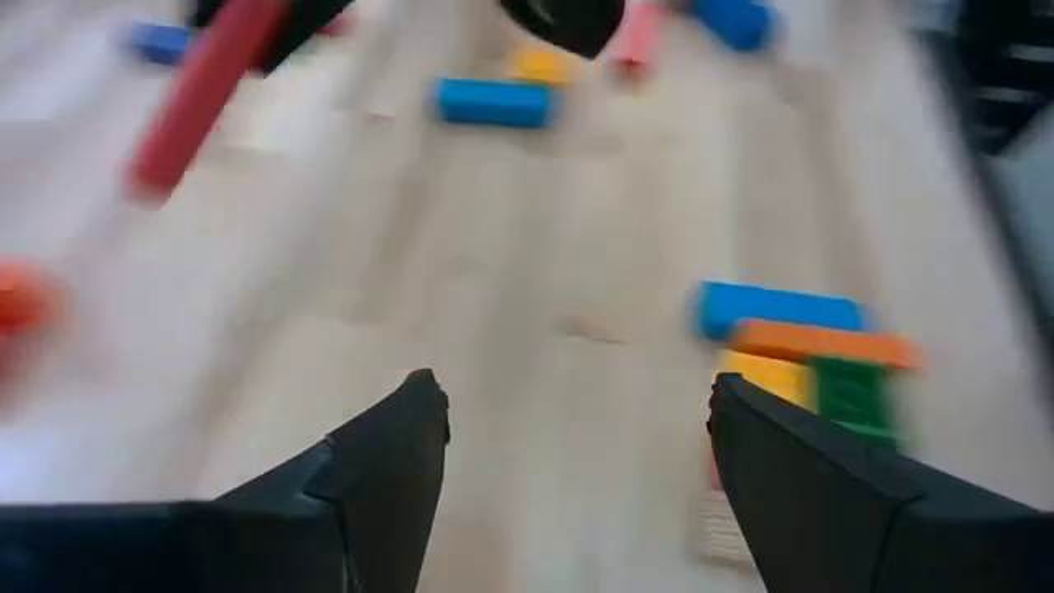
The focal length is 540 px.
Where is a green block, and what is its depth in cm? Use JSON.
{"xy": [850, 379], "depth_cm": 22.5}
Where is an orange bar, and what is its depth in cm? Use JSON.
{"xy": [792, 343], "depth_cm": 23.3}
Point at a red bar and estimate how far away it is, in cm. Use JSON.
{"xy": [224, 55], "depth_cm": 14.1}
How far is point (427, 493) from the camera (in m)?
0.090
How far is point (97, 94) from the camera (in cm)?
35.9
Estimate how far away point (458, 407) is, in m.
0.240
